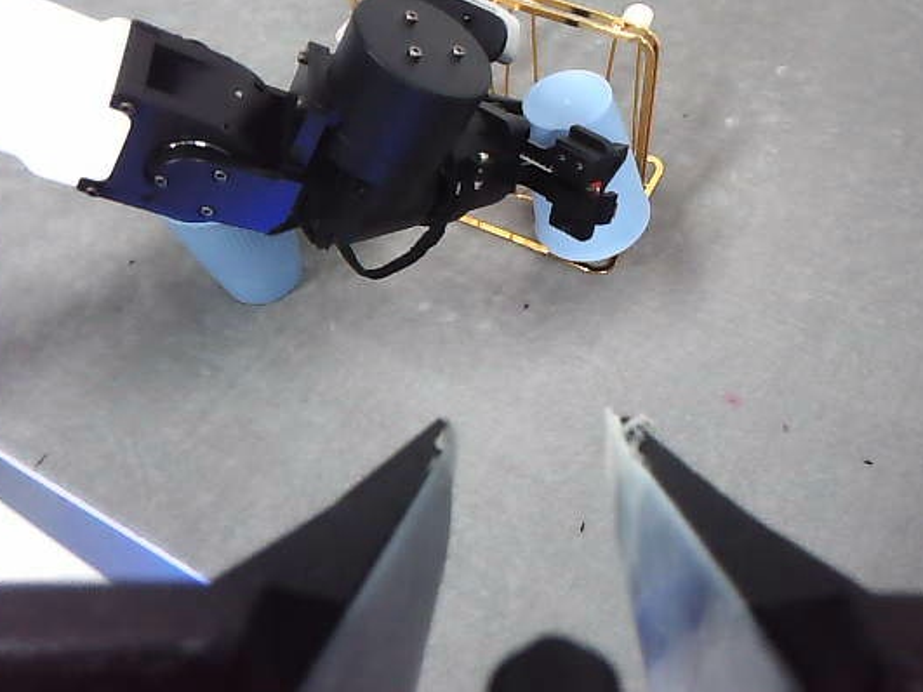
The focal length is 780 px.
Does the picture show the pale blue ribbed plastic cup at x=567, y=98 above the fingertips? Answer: Yes.
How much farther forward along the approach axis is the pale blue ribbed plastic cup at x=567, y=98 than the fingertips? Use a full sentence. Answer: To be level with the pale blue ribbed plastic cup at x=567, y=98, the gripper must still advance 14.5in.
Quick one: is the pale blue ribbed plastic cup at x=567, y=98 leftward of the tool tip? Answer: no
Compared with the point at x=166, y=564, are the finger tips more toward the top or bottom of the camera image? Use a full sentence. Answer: The finger tips are closer to the top edge than the point at x=166, y=564.
